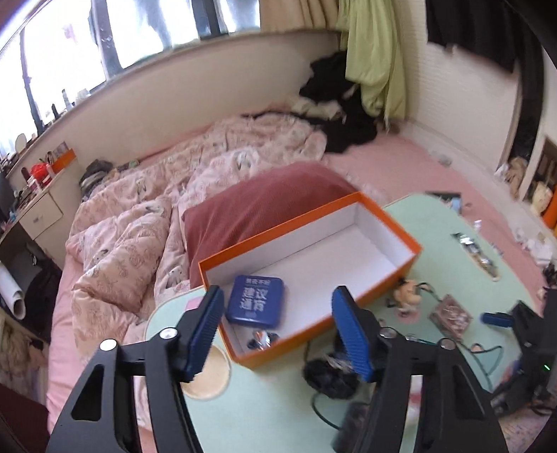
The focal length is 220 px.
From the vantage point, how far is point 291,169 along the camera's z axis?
41.8 centimetres

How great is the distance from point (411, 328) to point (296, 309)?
151 millimetres

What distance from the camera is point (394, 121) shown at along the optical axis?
102.9cm

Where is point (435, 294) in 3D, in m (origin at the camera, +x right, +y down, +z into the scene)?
(0.218, 0.092, 0.236)

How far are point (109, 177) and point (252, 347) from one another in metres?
1.272

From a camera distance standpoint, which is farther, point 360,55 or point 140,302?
point 360,55

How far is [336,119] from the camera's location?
3.674ft

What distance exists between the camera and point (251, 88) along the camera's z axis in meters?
1.120

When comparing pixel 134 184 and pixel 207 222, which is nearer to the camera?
pixel 207 222

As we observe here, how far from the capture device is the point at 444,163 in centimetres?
78.6

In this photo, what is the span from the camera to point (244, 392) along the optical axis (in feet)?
0.635

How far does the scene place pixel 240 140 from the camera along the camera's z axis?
3.072 ft

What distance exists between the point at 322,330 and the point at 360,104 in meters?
1.216

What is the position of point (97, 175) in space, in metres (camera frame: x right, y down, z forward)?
(-1.060, -0.311, 0.930)

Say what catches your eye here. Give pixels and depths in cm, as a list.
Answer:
- blue tin (255,299): 25.6 cm

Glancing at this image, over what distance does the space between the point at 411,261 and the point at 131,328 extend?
0.518m

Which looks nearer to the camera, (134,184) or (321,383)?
(321,383)

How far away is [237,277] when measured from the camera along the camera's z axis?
0.928ft
